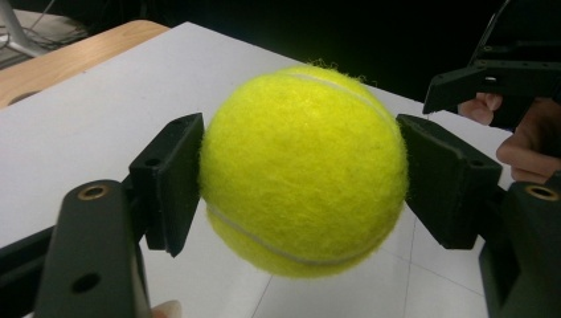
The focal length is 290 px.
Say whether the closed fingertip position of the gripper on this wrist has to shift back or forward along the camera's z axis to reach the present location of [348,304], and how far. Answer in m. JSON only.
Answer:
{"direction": "forward", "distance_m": 0.089}

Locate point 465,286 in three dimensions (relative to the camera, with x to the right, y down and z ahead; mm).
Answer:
(141, 98, 218)

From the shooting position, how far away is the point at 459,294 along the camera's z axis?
213mm

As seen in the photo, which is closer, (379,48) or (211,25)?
(379,48)

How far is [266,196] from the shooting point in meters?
0.067

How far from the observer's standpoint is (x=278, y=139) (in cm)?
6.6

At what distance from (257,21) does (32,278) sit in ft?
4.127

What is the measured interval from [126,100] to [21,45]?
1.688 metres

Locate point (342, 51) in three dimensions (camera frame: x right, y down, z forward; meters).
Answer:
(0.219, -0.384, 1.019)

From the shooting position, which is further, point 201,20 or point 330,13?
point 201,20

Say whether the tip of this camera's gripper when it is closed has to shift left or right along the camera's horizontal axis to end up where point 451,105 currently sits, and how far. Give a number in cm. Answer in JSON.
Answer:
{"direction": "right", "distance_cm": 11.0}

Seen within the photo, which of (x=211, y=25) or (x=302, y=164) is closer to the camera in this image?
(x=302, y=164)

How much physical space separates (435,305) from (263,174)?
0.679ft

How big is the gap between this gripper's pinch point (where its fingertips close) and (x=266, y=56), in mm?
352

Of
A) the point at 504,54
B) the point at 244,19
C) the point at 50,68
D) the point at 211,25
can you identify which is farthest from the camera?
the point at 211,25

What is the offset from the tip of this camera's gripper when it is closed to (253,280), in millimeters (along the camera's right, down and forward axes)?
(-23, 89, 91)

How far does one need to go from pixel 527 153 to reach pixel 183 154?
241 mm

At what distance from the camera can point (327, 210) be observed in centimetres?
6.5

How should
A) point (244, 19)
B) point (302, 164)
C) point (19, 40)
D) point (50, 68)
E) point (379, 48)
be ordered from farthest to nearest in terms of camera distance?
point (19, 40)
point (244, 19)
point (379, 48)
point (50, 68)
point (302, 164)

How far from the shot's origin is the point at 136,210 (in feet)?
0.233

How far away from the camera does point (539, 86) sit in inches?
6.84

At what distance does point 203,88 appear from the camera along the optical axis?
347mm

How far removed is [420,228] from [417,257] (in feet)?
0.098

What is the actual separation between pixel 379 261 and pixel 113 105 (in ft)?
0.977

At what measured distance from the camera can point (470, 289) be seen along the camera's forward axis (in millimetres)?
217

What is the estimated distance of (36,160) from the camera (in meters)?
0.239

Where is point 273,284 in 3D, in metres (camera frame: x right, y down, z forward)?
(-0.005, 0.087, 0.199)
